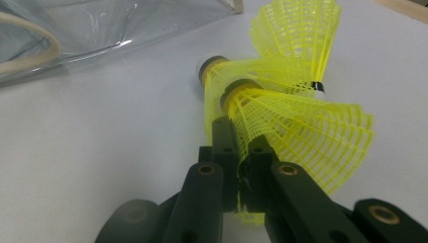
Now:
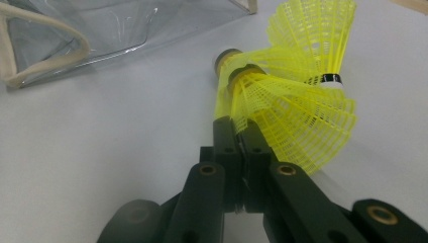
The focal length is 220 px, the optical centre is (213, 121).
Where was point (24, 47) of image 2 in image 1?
out of view
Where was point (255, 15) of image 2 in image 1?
[241, 15]
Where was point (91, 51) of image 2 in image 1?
[63, 51]
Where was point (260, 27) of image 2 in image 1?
[245, 28]
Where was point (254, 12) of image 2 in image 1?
[240, 12]
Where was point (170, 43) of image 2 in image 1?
[149, 43]
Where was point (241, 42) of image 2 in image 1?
[224, 43]
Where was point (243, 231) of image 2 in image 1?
out of view
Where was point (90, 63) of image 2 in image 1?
[63, 64]
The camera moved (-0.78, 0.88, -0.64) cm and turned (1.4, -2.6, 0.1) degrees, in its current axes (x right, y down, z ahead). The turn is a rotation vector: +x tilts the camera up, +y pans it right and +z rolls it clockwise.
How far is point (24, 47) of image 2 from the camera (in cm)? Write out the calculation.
Match in image 1: out of view, so can't triangulate
Estimated depth ≈ 20.6 cm
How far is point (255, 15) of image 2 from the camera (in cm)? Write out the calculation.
Match in image 1: (241, 15)
Lens distortion: small
Corrected for the turn = (241, 15) rotated by (-1.4, 2.6, -0.1) degrees = (251, 21)
Disparity in y = 21 − 15 = 6 px, too small to triangulate
Estimated depth ≈ 24.7 cm
